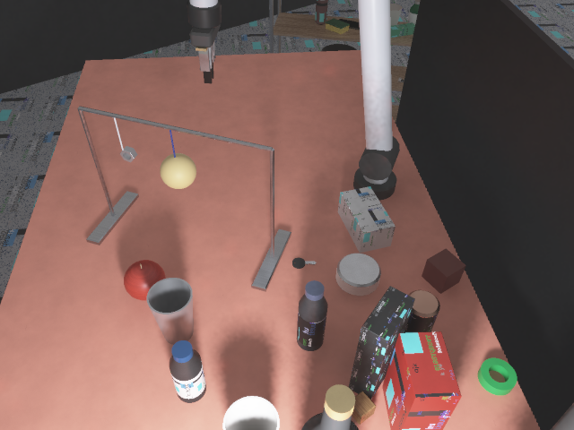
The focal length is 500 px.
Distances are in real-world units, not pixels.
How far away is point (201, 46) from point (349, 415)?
0.812m

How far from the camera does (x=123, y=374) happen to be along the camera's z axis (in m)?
0.839

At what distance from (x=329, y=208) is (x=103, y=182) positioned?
0.486 m

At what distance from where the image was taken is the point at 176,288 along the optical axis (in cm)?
86.1

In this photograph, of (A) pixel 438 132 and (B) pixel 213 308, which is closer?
(B) pixel 213 308

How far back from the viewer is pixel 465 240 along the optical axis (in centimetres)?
140.7

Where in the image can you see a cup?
(170, 301)

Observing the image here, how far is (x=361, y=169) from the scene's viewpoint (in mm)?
1116

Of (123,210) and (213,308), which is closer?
(213,308)

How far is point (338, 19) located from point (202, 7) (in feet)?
5.959

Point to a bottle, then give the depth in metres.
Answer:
[187, 372], 0.745 metres

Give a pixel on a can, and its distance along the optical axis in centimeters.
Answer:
(358, 274), 95.6 centimeters

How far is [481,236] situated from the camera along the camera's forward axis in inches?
51.61

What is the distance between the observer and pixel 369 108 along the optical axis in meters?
1.025

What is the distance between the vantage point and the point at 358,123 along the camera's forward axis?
4.531 feet

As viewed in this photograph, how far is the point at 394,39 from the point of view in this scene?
8.199 ft

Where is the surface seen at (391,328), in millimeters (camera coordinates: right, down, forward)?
(146, 158, 700)

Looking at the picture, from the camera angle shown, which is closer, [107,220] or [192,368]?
[192,368]

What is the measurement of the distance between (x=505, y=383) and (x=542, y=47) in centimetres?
65.5

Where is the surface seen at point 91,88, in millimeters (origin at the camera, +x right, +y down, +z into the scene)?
(-580, -376, 1487)
